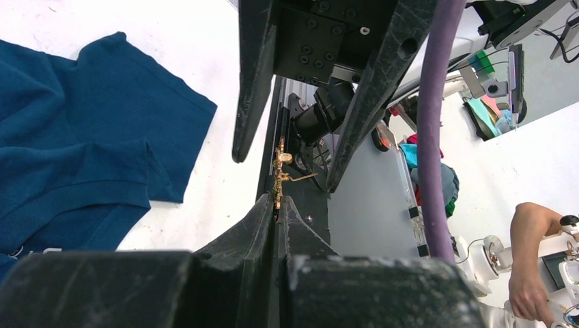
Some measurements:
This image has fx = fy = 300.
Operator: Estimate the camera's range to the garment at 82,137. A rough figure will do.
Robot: I'd say 283 mm.
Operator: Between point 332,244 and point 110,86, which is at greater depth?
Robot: I'd go with point 332,244.
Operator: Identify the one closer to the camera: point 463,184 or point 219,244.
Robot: Point 219,244, it seems.
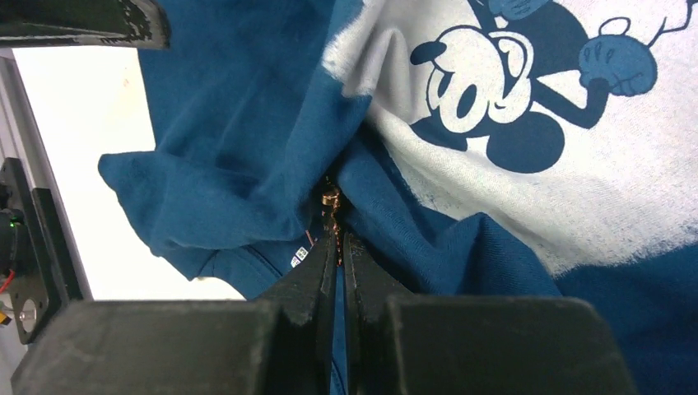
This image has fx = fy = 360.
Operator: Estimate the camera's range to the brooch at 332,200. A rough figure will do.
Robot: I'd say 143 mm.
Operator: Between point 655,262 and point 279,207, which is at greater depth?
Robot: I'd go with point 279,207.
